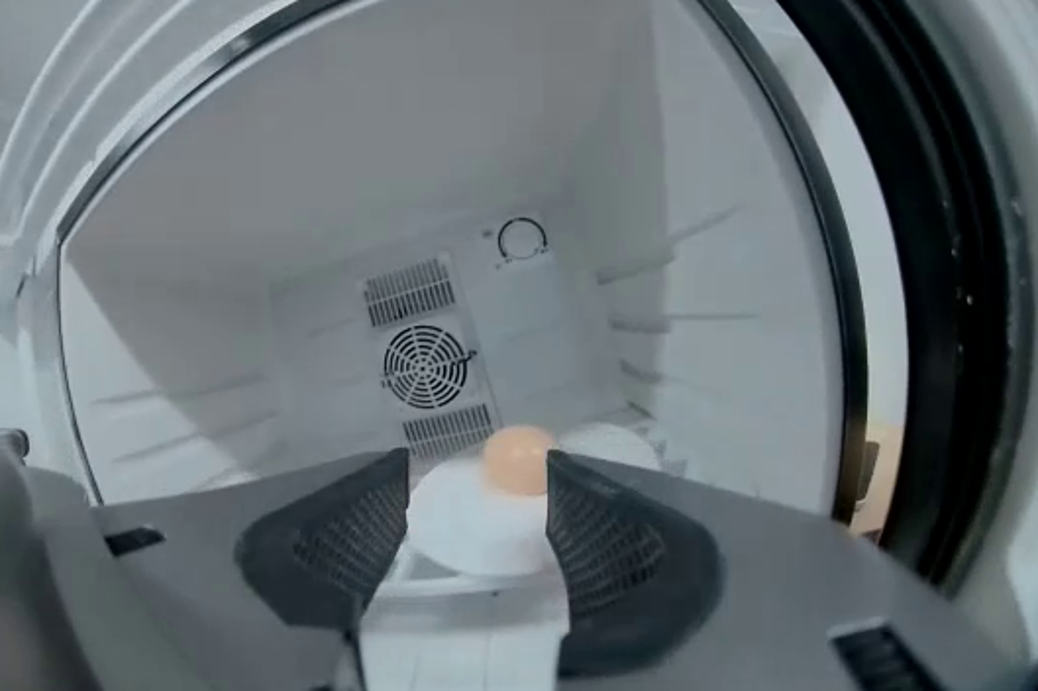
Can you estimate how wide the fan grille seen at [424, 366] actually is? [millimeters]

I'd put it at 83 mm.

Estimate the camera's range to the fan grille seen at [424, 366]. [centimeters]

I'd say 27.5 cm.

